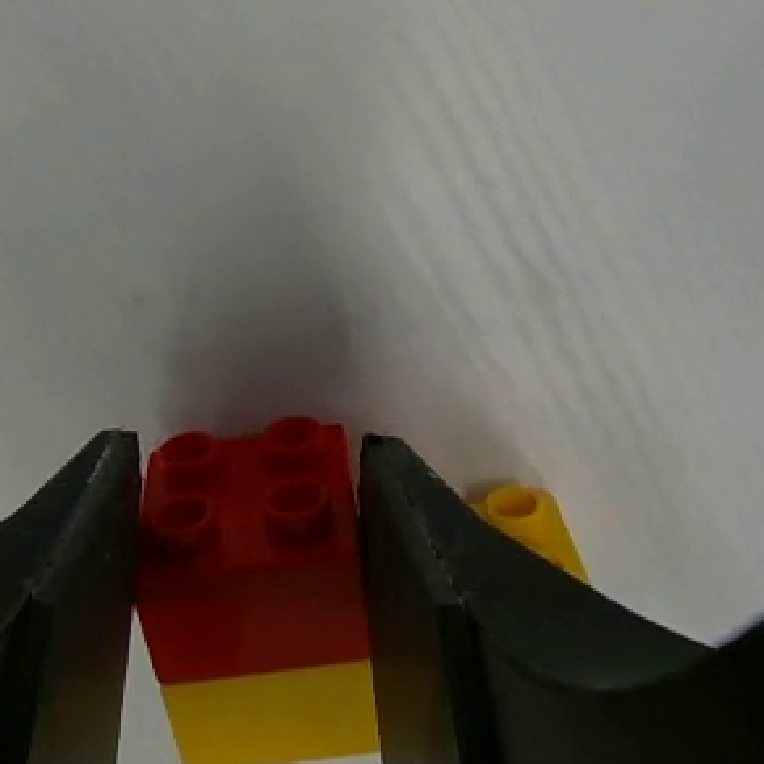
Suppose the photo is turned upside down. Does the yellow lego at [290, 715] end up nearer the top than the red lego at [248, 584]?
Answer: yes
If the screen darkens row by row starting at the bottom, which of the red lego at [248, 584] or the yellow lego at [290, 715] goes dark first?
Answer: the yellow lego
